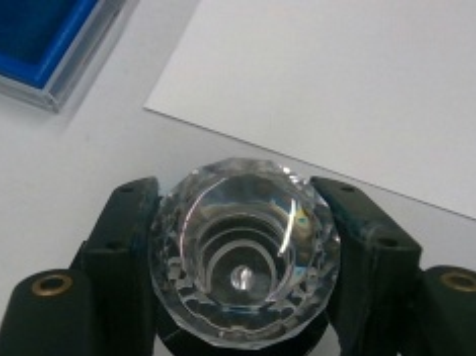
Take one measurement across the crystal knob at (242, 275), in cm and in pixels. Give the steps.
Actual size: about 4.2 cm
Edge pixels: (237, 346), (251, 160)
Size in the image = sqrt((251 - 237)^2 + (346 - 160)^2) = 187 px
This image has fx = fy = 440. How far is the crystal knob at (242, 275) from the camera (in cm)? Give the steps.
Depth = focal length * actual size / size in the image = 440 * 4.2 / 187 = 9.9 cm
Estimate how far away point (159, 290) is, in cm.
9.5
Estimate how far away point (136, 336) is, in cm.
8.6
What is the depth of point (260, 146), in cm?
16.7
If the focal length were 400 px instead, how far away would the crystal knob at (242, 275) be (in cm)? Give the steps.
Depth = focal length * actual size / size in the image = 400 * 4.2 / 187 = 9.0 cm
